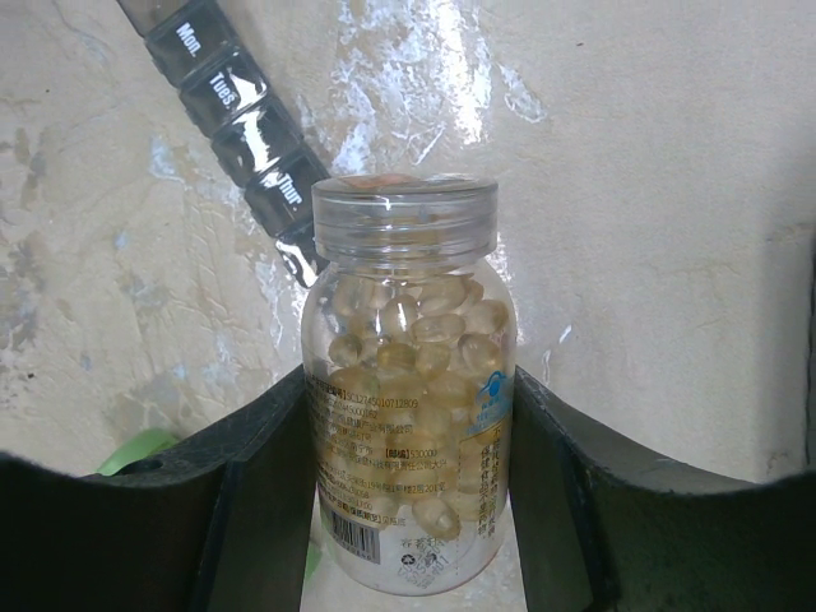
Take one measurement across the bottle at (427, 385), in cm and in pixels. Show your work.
True span ≈ 4.7 cm
Edges: (307, 385), (511, 385)
Span in pixels = 511 - 307 = 204 px
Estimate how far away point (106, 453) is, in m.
0.271
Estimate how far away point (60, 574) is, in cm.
4.2
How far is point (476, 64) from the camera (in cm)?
24.3
